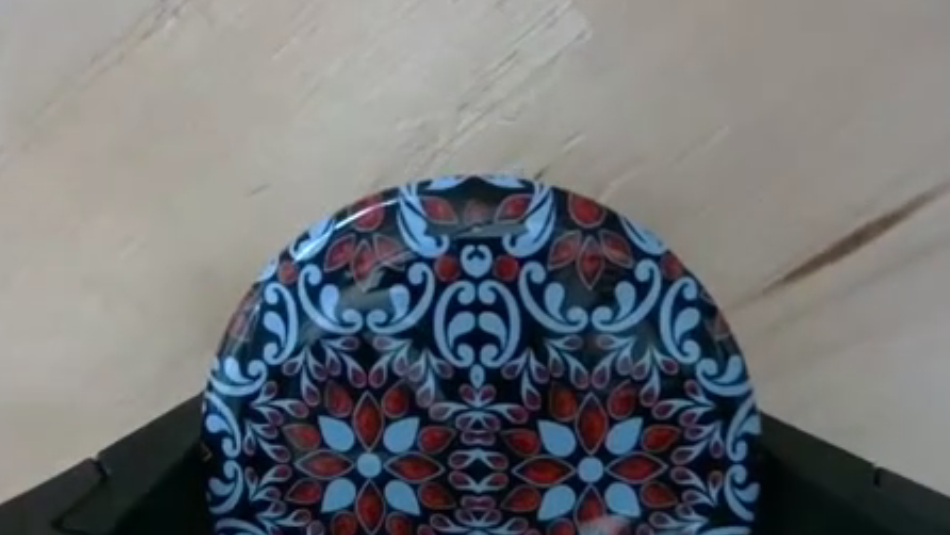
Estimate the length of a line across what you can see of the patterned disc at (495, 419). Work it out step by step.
Physical size ~ 6.2 cm
Opposite edges: (205, 419), (757, 419)
Apparent size = 757 - 205 = 552 px
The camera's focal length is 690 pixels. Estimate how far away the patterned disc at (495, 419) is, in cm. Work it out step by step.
Depth = focal length * physical size / apparent size = 690 * 6.2 / 552 = 7.8 cm
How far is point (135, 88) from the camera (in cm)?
11.0
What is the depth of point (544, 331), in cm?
7.5
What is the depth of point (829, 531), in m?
0.069
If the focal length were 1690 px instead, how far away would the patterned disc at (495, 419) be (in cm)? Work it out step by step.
Depth = focal length * physical size / apparent size = 1690 * 6.2 / 552 = 19.0 cm
